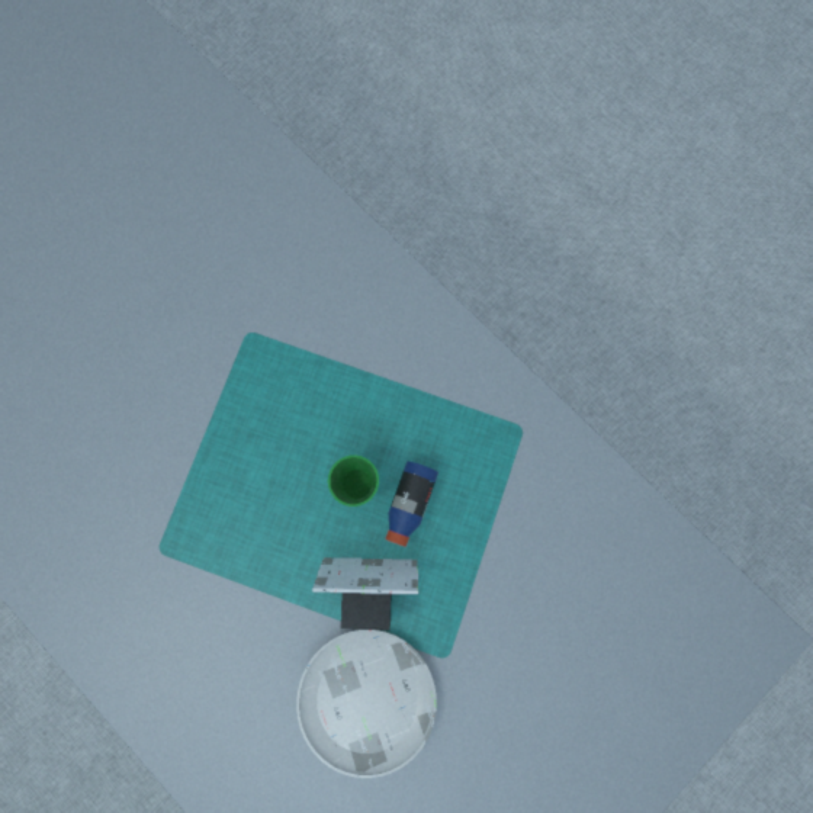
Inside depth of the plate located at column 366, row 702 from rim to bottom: 0.6 inches
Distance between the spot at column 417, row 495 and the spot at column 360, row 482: 3.6 inches
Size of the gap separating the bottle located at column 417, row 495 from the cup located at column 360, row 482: 1.1 inches
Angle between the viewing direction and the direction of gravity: 10°
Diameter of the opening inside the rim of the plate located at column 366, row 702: 6.9 inches
